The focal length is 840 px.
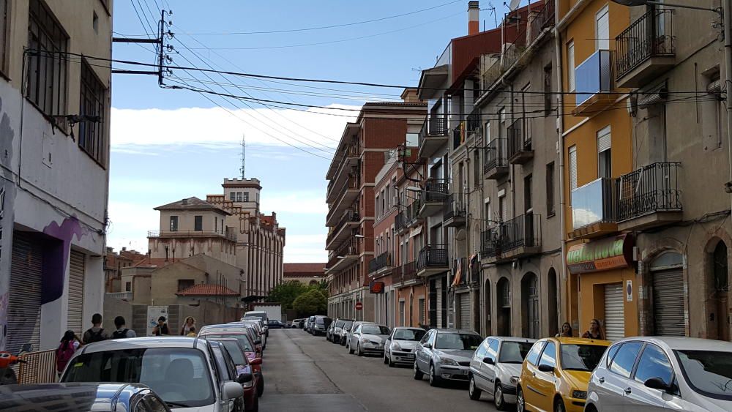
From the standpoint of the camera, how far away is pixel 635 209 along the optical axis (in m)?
18.6

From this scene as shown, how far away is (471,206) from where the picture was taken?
120 ft

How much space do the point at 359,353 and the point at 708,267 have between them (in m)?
25.9

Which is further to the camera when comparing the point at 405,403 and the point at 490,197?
the point at 490,197

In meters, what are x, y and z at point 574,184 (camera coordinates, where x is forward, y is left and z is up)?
(24.02, -5.96, 0.63)

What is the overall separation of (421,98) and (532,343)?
92.1 ft

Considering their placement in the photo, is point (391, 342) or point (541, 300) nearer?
point (541, 300)

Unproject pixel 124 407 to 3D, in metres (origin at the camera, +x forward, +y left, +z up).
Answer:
(4.82, 1.39, -1.15)

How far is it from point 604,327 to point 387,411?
27.6ft

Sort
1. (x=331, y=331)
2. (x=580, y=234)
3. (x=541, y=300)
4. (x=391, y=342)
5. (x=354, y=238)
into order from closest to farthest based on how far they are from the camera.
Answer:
(x=580, y=234) < (x=541, y=300) < (x=391, y=342) < (x=331, y=331) < (x=354, y=238)

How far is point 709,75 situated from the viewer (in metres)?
16.8

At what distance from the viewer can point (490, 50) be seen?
131 ft

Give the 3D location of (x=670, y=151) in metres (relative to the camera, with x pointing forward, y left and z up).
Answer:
(18.27, -6.60, 1.19)

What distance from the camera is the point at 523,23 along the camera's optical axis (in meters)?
36.6

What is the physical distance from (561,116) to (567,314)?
5.77 m

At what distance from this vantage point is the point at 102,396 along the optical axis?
4.84m

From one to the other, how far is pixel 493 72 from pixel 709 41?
16392mm

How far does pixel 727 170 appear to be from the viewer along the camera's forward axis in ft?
52.2

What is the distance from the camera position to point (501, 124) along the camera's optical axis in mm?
31531

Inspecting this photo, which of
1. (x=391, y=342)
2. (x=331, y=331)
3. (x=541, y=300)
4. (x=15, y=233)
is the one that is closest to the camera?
(x=15, y=233)

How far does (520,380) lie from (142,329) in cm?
2659

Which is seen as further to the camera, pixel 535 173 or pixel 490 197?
pixel 490 197

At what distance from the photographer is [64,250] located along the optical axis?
19594 mm
